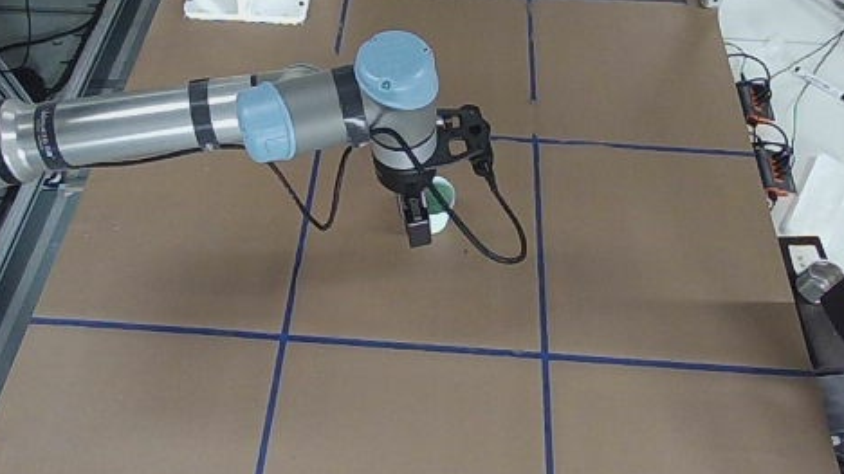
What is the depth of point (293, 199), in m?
1.162
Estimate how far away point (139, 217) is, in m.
1.146
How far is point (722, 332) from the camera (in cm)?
102.8
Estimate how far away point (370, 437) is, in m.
0.939
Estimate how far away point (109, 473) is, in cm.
91.3
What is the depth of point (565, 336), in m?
1.026
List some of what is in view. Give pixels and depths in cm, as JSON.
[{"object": "steel tumbler cup", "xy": [816, 280], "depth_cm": 108.4}]
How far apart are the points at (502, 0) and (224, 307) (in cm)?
85.6
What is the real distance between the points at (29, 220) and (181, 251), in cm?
118.5
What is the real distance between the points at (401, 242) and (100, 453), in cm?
53.0
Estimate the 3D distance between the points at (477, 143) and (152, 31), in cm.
91.8
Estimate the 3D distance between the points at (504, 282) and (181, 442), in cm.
53.1
